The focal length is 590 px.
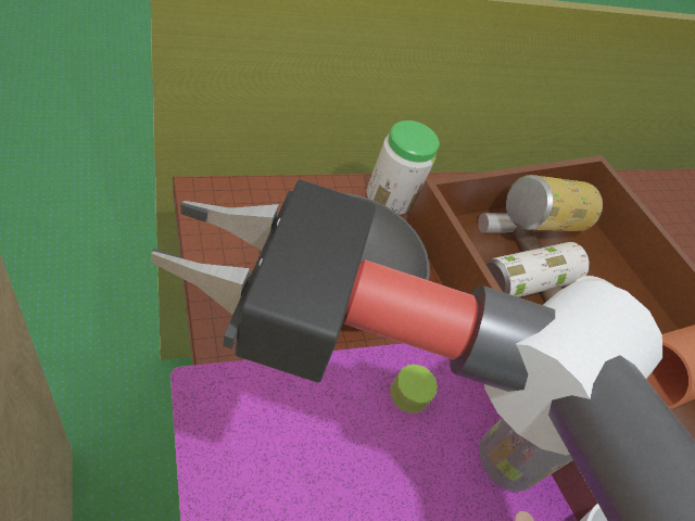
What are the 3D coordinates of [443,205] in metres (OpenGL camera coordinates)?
(0.115, 0.066, -0.704)

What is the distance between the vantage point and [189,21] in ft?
2.657

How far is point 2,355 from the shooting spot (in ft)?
2.498

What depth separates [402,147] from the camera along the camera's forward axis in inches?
27.47

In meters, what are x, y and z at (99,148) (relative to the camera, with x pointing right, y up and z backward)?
(-0.819, 0.371, -1.945)

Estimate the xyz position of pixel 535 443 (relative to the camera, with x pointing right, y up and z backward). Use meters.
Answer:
(0.117, -0.114, -0.366)

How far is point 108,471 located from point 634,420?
133.1cm

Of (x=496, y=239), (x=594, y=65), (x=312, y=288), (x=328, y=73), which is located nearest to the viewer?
(x=312, y=288)

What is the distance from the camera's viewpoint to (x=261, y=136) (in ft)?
3.315

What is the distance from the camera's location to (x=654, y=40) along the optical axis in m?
1.060

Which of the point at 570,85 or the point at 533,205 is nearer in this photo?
the point at 533,205

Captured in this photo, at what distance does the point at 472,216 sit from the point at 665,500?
572 mm

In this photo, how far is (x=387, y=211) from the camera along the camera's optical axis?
726 mm

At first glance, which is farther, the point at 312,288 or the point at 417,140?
the point at 417,140

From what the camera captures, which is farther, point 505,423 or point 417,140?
point 417,140

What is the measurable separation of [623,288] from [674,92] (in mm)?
619

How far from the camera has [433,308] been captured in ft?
1.149

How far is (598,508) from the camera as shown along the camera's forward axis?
1.686 feet

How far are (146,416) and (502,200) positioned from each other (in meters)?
1.063

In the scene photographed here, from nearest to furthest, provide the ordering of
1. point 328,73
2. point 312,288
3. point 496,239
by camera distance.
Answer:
point 312,288
point 496,239
point 328,73

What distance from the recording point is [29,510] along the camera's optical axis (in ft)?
2.828

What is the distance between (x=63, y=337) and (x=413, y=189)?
1.169 meters

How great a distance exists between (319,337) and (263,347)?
0.040 m
